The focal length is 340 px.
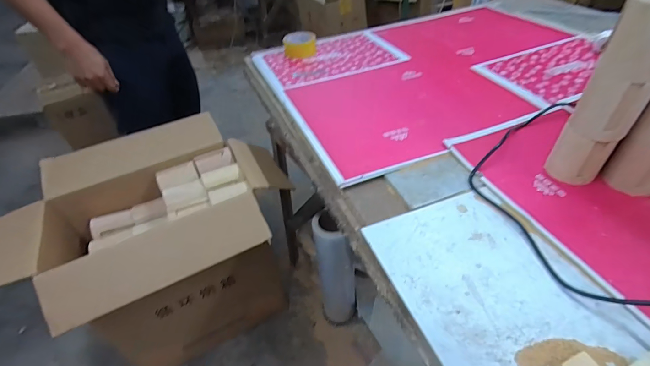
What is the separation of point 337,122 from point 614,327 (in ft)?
1.893

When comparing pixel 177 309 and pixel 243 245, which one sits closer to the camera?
pixel 243 245

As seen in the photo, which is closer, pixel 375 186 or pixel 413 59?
pixel 375 186

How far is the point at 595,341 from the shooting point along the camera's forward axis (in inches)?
15.91

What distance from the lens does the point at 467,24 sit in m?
1.202

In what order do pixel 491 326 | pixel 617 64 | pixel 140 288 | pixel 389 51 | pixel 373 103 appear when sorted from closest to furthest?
pixel 491 326
pixel 617 64
pixel 140 288
pixel 373 103
pixel 389 51

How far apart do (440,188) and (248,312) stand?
2.438ft

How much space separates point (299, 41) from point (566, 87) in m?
0.763

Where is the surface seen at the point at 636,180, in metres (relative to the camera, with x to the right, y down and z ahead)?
(0.512, -0.004, 0.549)

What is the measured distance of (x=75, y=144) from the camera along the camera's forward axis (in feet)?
4.543

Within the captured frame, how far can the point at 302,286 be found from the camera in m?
1.237

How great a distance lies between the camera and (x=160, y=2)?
3.374 feet

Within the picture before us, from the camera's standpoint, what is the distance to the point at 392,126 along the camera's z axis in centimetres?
75.0

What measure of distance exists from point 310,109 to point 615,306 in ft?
2.144

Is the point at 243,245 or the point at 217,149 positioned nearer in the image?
the point at 243,245

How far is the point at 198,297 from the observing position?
0.942m

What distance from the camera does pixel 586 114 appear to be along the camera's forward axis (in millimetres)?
527

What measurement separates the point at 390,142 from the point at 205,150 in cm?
54.5

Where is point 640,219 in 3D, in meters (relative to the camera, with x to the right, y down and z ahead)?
(0.485, 0.056, 0.514)

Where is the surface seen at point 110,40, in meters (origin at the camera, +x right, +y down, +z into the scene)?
(-0.630, -0.420, 0.992)

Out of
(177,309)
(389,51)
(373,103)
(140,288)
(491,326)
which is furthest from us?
(389,51)

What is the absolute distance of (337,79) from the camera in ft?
3.098

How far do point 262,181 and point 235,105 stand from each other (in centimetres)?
166.6
